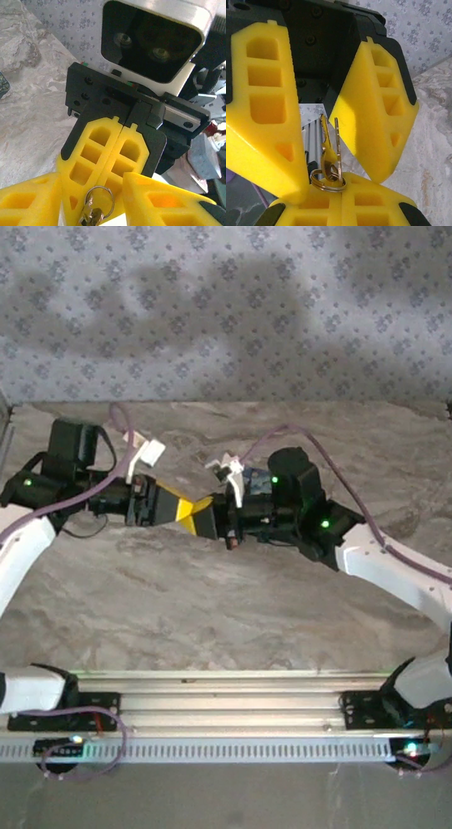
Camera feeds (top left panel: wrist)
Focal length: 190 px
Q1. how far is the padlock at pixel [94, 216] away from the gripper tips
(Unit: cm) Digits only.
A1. 1.5

